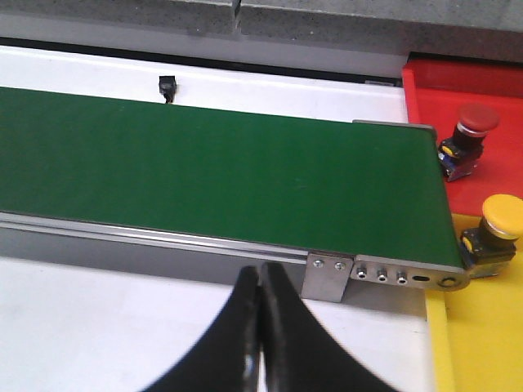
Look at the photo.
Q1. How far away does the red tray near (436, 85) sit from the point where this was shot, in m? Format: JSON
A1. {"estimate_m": 0.53}

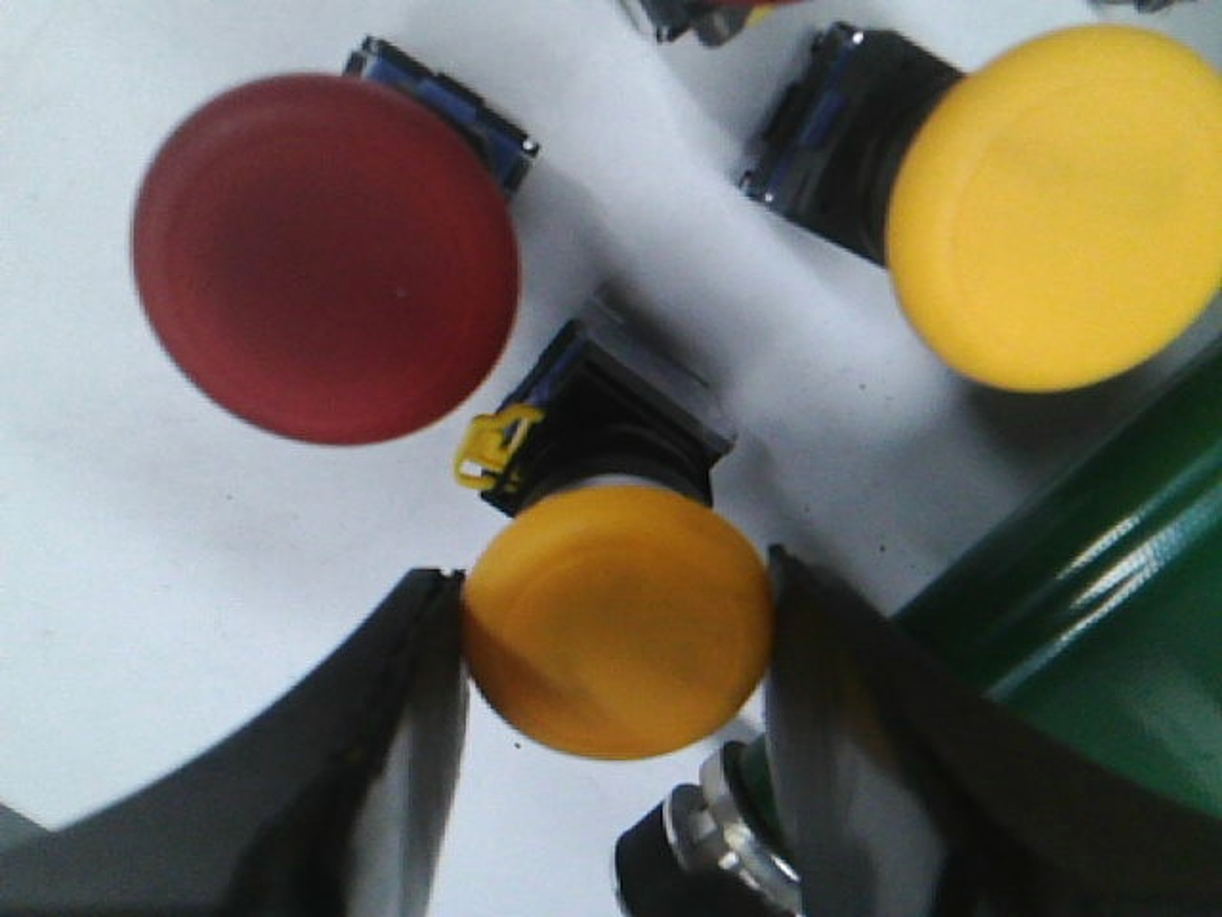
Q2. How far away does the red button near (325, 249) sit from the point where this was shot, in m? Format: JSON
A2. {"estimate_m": 0.09}

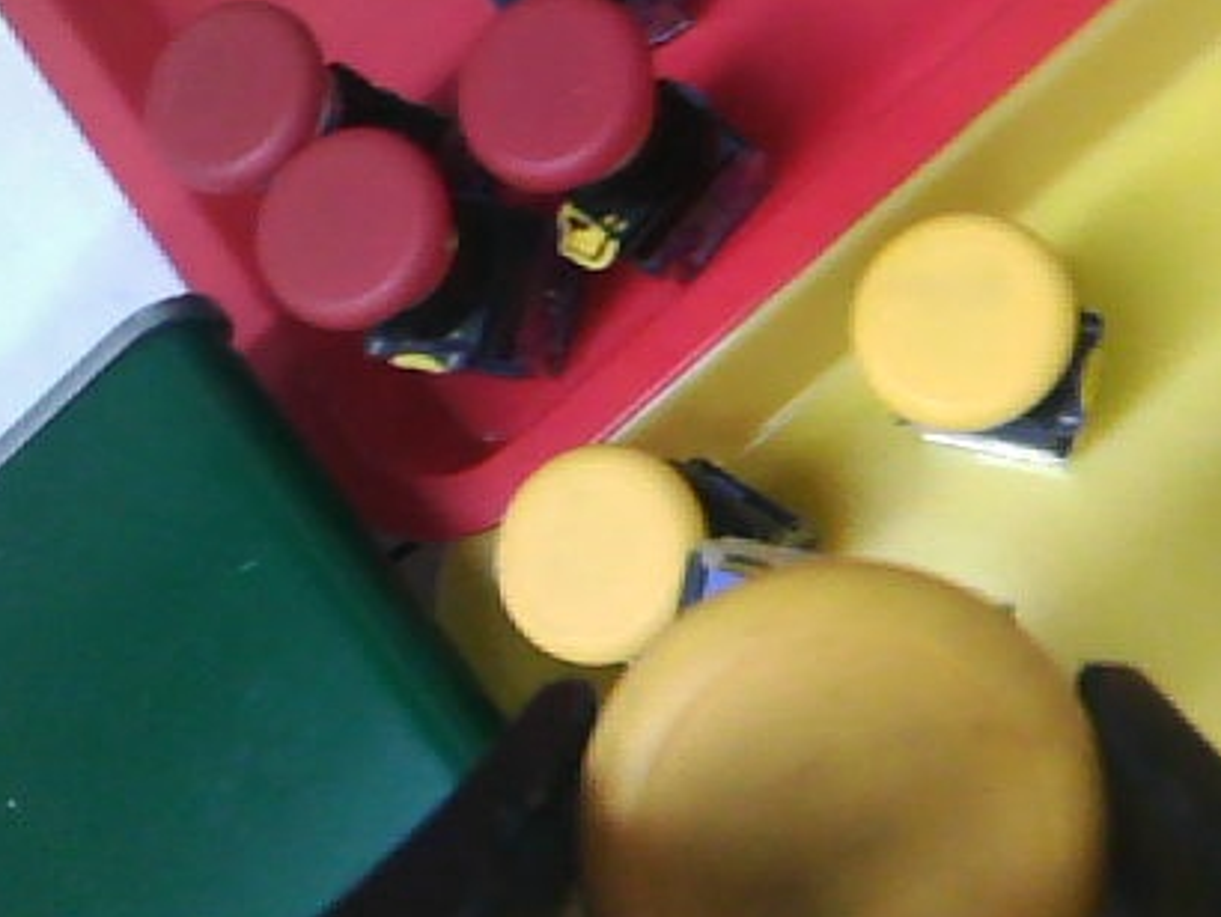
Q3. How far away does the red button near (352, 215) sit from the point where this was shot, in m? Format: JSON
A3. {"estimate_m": 0.27}

